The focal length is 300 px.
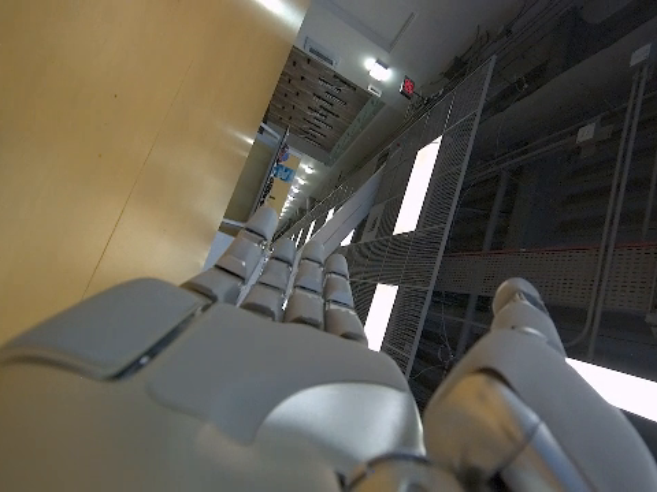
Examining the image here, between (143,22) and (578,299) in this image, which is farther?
(578,299)

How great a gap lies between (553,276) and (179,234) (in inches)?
86.69

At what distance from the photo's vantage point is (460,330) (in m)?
2.67

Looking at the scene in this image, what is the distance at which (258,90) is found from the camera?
2.933 feet

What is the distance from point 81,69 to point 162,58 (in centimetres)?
12.1

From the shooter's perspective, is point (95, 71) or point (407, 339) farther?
point (407, 339)

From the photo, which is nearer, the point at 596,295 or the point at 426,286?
the point at 596,295

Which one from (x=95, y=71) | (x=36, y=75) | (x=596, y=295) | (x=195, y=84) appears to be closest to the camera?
(x=36, y=75)

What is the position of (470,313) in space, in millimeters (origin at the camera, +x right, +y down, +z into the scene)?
(1277, 561, 2585)

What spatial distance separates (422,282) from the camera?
9.736 feet

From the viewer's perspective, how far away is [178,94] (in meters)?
0.41

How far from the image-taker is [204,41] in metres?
0.43

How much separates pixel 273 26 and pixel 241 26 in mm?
262

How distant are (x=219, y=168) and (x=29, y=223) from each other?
1.869ft

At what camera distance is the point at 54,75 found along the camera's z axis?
0.22 metres

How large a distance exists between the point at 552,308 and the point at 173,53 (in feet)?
7.76

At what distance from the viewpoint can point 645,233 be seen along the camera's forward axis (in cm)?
151.1

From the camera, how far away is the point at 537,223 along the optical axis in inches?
97.75

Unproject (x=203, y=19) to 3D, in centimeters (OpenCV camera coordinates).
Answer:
(-15.3, -26.1, 40.3)

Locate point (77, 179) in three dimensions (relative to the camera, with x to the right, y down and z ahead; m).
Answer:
(-0.213, -0.052, 0.286)

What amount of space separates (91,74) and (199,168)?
0.38 metres

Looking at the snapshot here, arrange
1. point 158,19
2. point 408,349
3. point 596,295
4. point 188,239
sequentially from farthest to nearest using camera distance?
point 408,349 → point 596,295 → point 188,239 → point 158,19

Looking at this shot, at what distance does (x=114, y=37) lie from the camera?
260 millimetres
